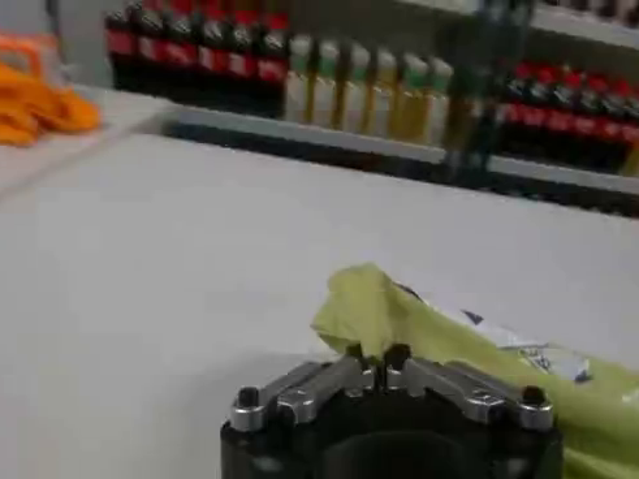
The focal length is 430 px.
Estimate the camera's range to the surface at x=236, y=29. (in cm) 104.6
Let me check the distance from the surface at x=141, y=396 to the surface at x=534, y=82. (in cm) 117.3
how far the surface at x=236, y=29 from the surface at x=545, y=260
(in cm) 90.1
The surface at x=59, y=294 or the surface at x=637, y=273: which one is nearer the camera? surface at x=59, y=294
